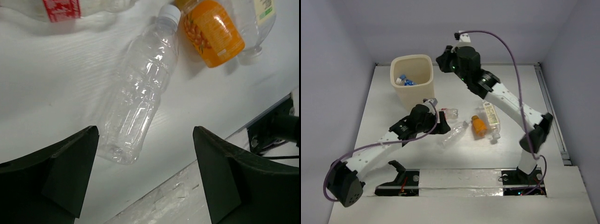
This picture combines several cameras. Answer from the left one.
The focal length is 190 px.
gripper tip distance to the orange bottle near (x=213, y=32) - 19 cm.
